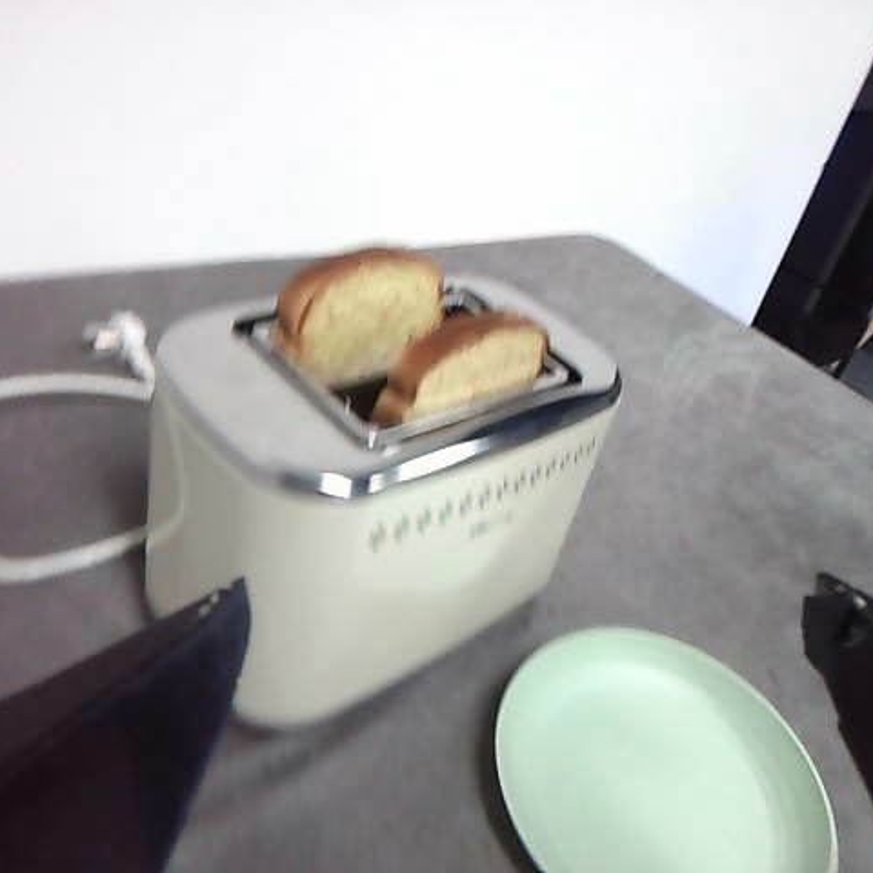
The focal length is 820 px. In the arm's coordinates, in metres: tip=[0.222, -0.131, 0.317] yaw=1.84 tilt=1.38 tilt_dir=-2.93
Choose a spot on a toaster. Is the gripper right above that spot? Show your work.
Toaster: at (375, 528)
Going straight down, the gripper lands: below the picture
Gap right in the picture ≈ -0.033 m
Gap up in the picture ≈ 0.200 m
Picture right, in the arm's axes = (cos(yaw), sin(yaw)) = (cos(1.84), sin(1.84)) = (-0.266, 0.964)
Picture up, in the arm's axes = (-sin(yaw), cos(yaw)) = (-0.964, -0.266)
Move = gap right × picture right + gap up × picture up = -0.033 × (-0.266, 0.964) + 0.200 × (-0.964, -0.266) = (-0.184, -0.085) m
Goal = tip + move = (0.222, -0.131) + (-0.184, -0.085) = (0.038, -0.216) m
Distance to move = √((-0.184)² + (-0.085)²) = 0.203 m
Lined up (within 0.02 m)? 0.203 ≥ 0.02, so no
